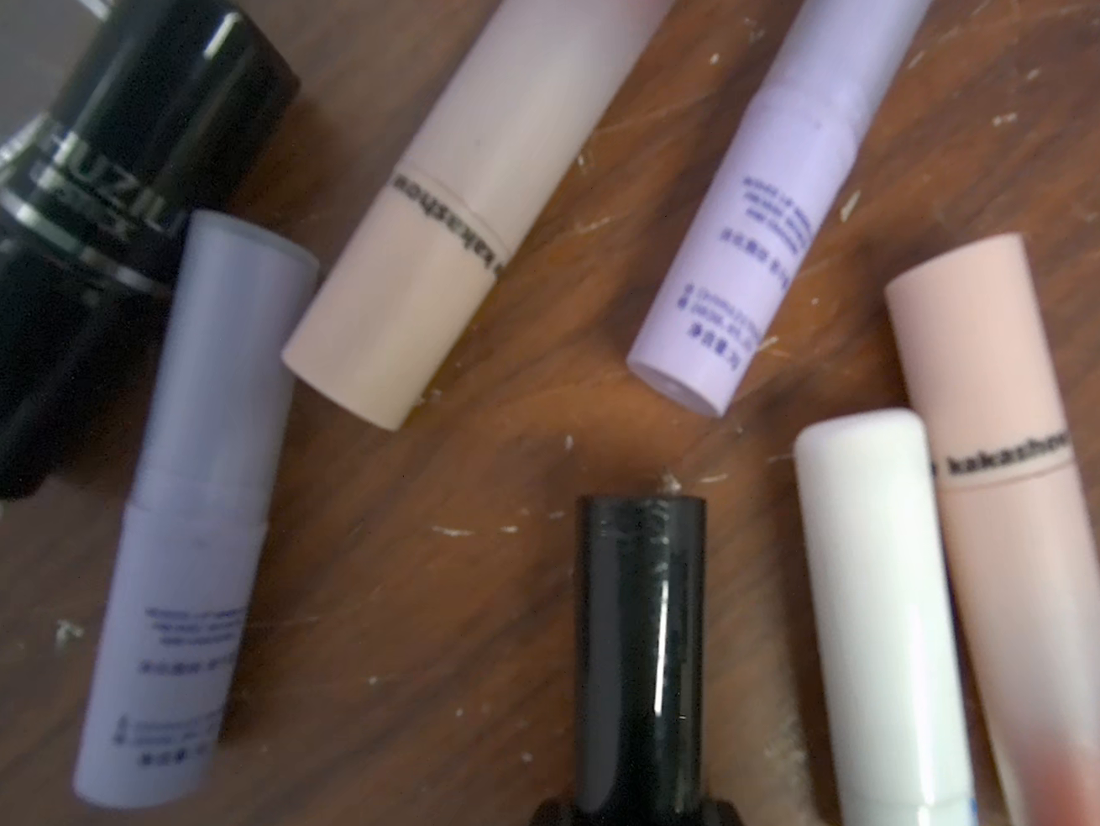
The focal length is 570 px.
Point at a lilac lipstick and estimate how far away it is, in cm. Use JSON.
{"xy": [189, 513], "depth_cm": 8.2}
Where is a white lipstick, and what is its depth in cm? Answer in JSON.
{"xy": [890, 669], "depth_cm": 8.1}
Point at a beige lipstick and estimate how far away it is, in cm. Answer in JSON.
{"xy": [449, 207], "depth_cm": 7.9}
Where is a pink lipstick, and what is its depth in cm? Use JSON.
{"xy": [1016, 555], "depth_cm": 8.3}
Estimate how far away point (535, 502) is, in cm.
9.7
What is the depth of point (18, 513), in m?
0.097
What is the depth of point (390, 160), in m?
0.095
